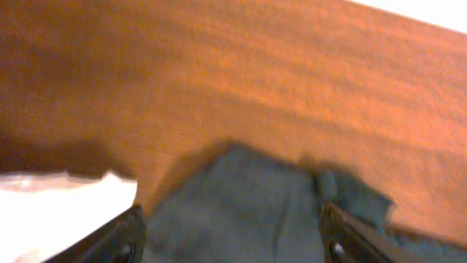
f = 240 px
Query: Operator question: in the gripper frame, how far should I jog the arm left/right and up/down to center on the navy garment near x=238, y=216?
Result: Right 0.5 centimetres; down 9.5 centimetres.
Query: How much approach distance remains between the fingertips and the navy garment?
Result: 9.3 centimetres.
